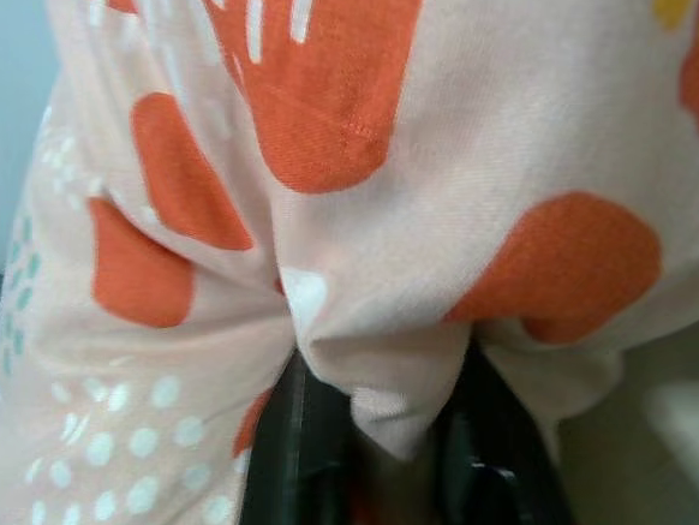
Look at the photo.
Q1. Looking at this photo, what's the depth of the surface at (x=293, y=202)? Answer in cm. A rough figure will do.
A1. 6 cm

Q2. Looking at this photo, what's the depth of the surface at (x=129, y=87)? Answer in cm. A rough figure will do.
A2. 9 cm

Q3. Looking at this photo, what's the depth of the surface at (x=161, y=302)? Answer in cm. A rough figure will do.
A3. 10 cm

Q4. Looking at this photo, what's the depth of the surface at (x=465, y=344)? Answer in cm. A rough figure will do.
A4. 7 cm

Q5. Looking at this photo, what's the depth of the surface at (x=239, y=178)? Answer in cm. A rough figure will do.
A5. 8 cm

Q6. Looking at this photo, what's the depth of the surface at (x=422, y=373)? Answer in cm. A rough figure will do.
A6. 7 cm

